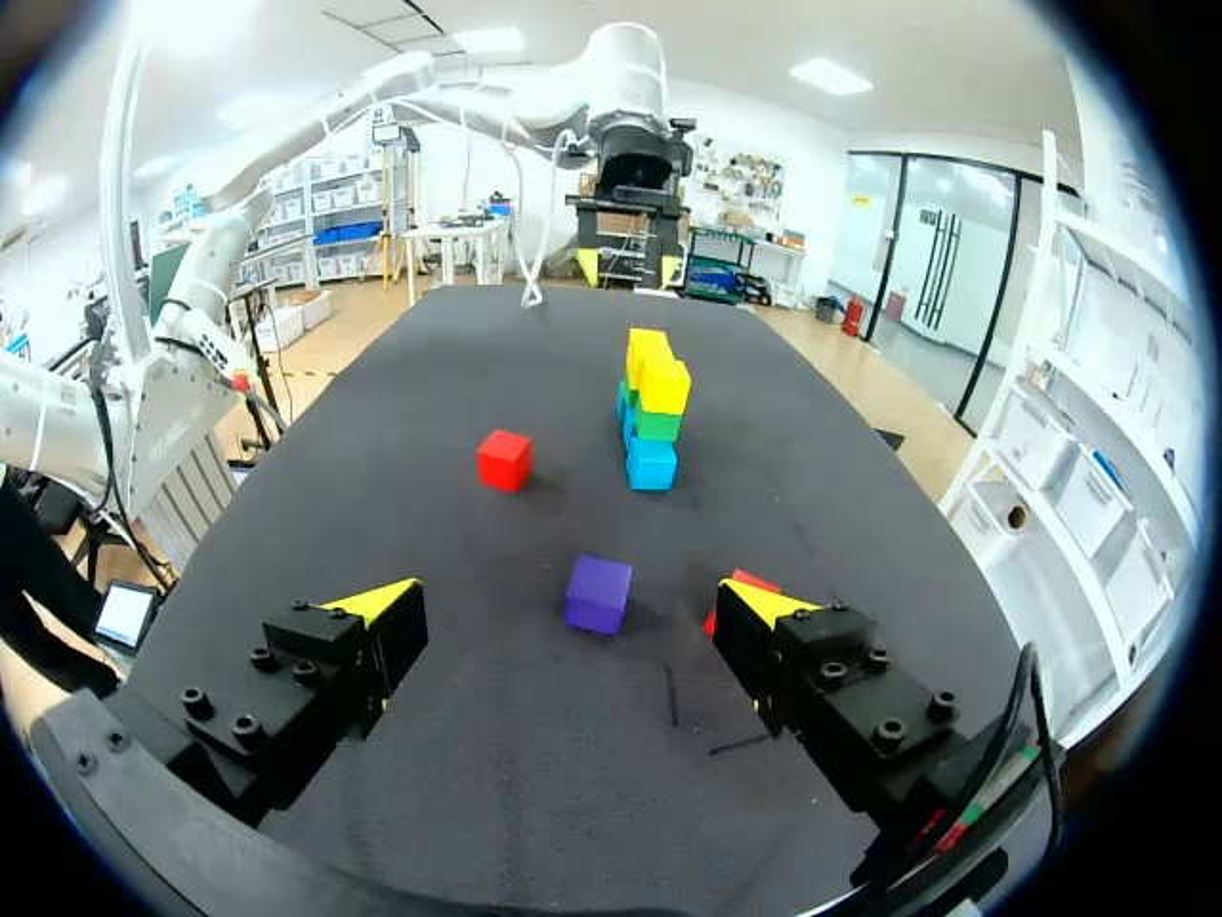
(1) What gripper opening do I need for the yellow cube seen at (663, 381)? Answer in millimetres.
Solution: 34 mm, roughly.
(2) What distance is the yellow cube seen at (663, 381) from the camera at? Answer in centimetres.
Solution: 27.4 cm or so.
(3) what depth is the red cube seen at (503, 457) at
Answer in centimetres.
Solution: That's 27.7 cm.
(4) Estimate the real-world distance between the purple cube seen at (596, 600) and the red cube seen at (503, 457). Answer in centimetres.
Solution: Estimated: 12.8 cm.
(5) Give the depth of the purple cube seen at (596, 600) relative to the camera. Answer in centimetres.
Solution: About 18.9 cm.
